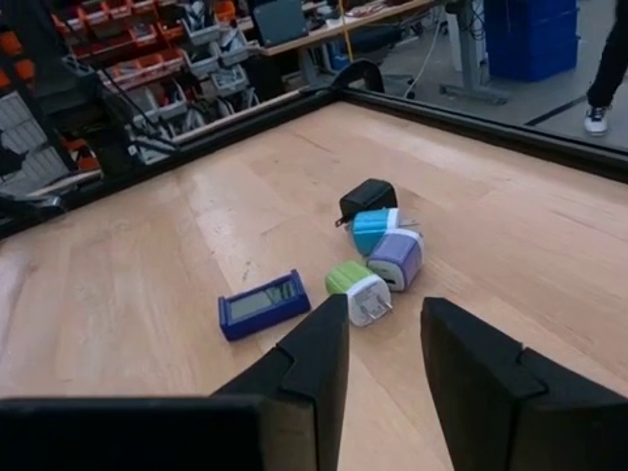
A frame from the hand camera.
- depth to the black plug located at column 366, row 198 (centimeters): 35
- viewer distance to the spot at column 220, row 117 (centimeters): 230
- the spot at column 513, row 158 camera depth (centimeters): 40
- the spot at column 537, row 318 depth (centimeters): 24
